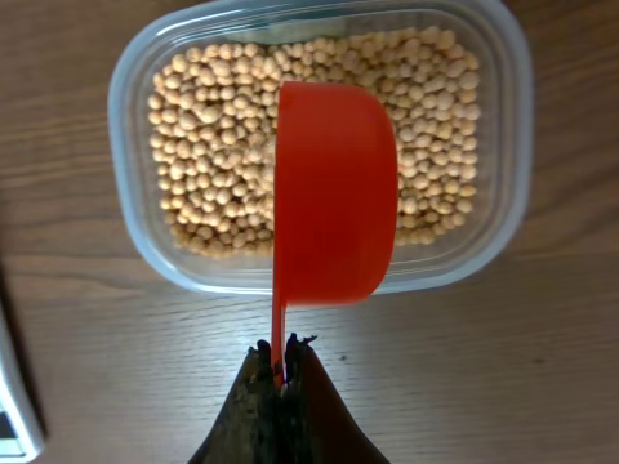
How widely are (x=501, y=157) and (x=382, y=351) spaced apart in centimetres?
13.9

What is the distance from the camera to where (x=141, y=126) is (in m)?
0.170

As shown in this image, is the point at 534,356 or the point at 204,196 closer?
the point at 204,196

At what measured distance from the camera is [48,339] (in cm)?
26.7

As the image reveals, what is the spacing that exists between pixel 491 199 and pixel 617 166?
4.16 inches

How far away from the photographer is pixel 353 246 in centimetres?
9.6

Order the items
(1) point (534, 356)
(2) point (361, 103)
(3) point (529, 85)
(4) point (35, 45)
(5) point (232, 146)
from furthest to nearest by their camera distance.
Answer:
(1) point (534, 356)
(4) point (35, 45)
(5) point (232, 146)
(3) point (529, 85)
(2) point (361, 103)

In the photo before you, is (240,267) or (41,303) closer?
(240,267)

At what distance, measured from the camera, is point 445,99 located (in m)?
0.176

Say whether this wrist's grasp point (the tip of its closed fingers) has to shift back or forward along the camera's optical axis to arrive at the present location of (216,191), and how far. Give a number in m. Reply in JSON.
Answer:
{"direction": "forward", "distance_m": 0.090}

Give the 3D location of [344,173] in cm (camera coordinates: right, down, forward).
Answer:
(0.8, -1.3, 9.4)

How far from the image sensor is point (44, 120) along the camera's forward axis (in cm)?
23.2

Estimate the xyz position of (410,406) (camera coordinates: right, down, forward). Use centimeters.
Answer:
(6.2, 10.8, 26.6)

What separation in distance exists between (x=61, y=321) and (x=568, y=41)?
33.2 centimetres

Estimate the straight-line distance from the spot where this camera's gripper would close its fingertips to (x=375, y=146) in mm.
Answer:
59

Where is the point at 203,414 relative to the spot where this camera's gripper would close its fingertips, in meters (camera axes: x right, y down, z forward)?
(-0.062, 0.088, 0.180)

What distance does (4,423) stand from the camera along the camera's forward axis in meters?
0.262

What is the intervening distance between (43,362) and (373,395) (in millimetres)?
223

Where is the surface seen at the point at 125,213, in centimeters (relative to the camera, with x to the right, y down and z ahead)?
(-7.7, -0.8, 16.8)

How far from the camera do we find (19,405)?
0.856ft

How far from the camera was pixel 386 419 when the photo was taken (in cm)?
26.9

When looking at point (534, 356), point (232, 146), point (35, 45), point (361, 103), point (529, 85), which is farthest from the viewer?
point (534, 356)

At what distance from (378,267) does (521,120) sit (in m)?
0.095

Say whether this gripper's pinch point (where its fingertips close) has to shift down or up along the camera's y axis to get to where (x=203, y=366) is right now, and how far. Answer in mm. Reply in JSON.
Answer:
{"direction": "down", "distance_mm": 53}

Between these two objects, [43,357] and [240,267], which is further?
[43,357]

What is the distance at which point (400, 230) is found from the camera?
19.6cm

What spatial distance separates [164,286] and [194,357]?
5.1 cm
